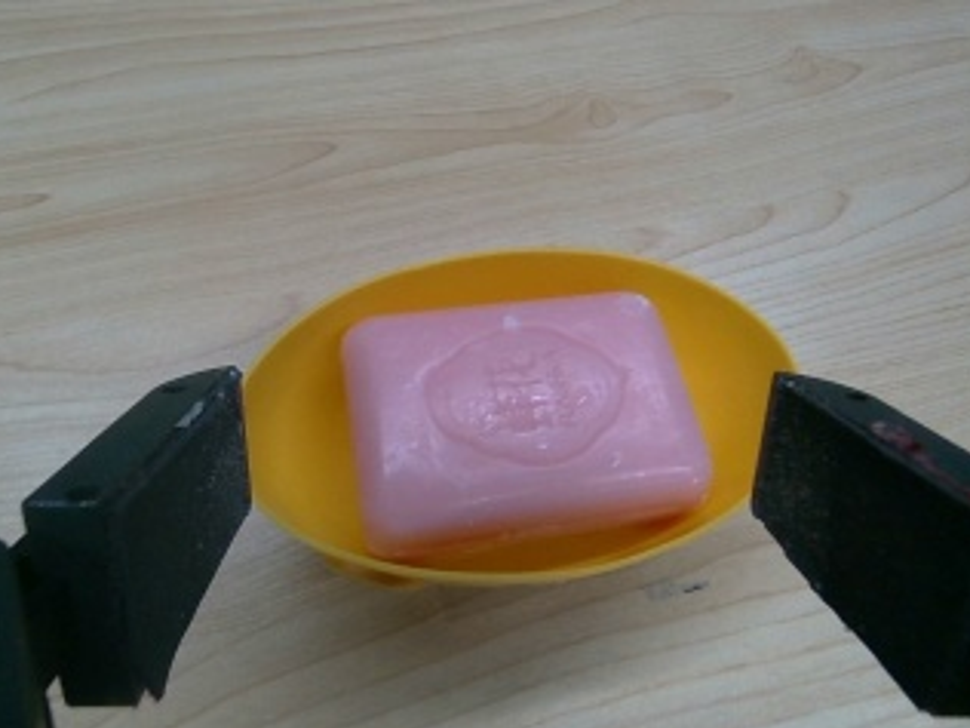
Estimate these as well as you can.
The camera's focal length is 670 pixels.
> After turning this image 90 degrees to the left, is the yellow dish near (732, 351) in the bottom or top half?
top
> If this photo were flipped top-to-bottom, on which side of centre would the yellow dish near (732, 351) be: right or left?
right
